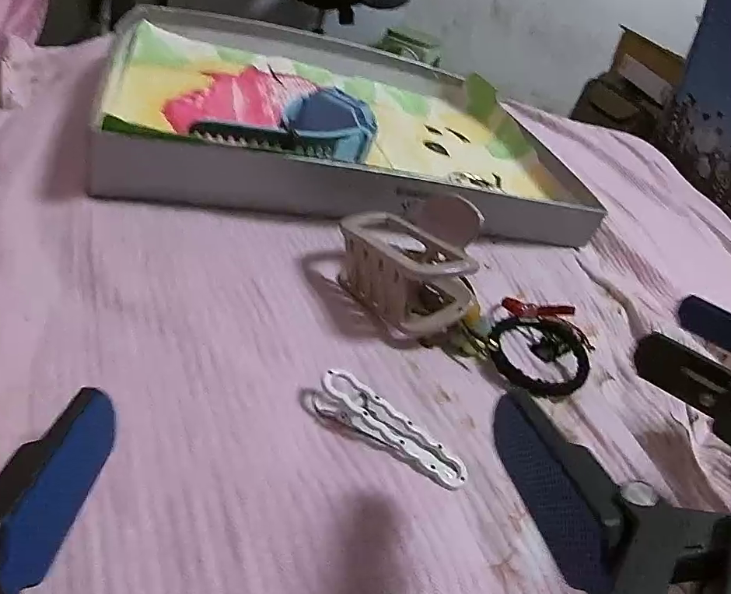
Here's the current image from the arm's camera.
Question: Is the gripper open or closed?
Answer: It is open.

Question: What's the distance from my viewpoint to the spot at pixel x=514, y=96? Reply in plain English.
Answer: Looks like 96.9 in.

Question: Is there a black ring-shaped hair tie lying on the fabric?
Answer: Yes, there is.

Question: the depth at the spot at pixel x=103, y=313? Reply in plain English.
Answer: 6.0 in or so.

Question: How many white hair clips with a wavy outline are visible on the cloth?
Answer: There is one white hair clip with a wavy outline.

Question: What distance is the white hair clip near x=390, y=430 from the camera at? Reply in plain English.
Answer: I'd estimate 6.0 in.

